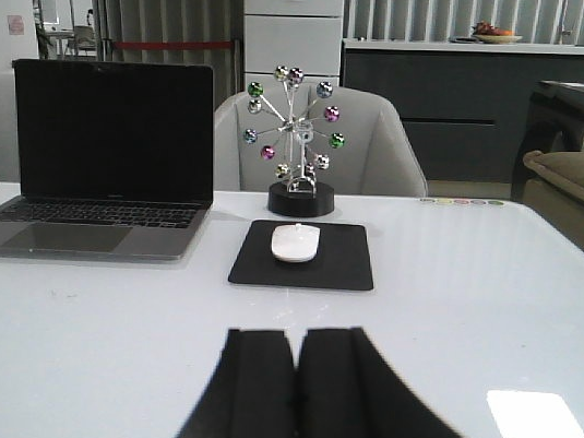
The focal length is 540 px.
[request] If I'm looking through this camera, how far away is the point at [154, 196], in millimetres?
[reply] The point at [154, 196] is at a depth of 825 mm.
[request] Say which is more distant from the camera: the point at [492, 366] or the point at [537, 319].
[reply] In this photo, of the point at [492, 366] and the point at [537, 319], the more distant one is the point at [537, 319].
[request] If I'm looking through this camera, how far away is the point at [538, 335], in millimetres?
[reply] The camera is separated from the point at [538, 335] by 504 mm.
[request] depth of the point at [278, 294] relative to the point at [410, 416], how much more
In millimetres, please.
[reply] From the camera, the point at [278, 294] is more distant than the point at [410, 416] by 482 mm.
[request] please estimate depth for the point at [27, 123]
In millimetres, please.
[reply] Looking through the camera, the point at [27, 123] is about 813 mm away.
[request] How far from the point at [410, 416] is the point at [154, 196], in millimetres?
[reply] From the point at [154, 196] to the point at [410, 416] it is 777 mm.
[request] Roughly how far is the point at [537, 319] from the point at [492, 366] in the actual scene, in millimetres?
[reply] In the real scene, the point at [537, 319] and the point at [492, 366] are separated by 106 mm, point to point.
